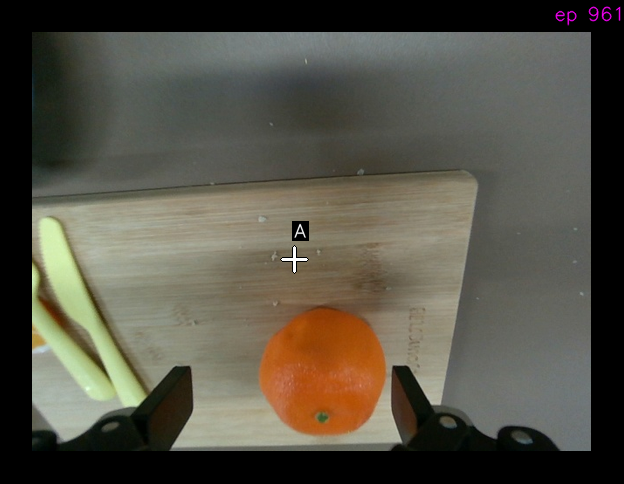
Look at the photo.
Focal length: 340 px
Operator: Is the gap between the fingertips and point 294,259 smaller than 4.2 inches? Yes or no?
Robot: Yes
